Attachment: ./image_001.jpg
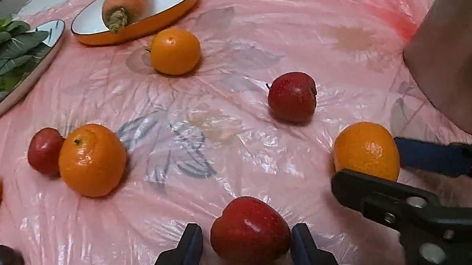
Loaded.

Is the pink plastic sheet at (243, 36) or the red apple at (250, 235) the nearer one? The red apple
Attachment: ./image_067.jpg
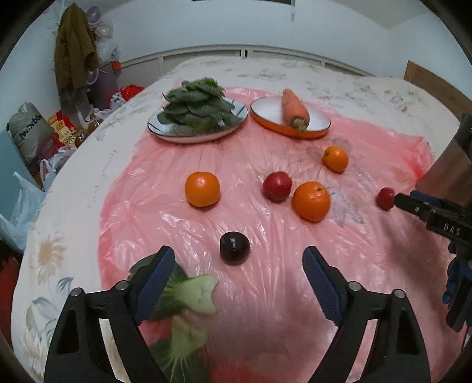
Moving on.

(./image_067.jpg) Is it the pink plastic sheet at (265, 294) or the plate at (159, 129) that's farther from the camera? The plate
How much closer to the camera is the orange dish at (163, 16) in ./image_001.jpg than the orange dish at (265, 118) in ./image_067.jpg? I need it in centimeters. 9.6 cm
